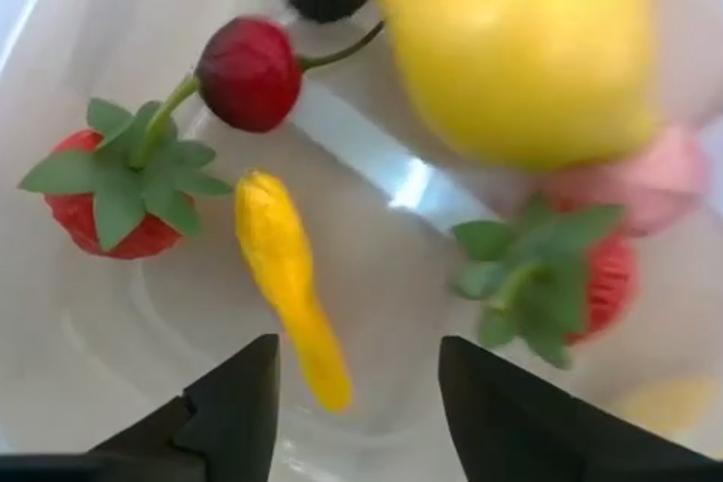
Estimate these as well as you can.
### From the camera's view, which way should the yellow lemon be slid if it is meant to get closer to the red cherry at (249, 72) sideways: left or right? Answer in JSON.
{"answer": "left"}

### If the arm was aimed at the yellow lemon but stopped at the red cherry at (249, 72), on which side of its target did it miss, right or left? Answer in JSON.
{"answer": "left"}

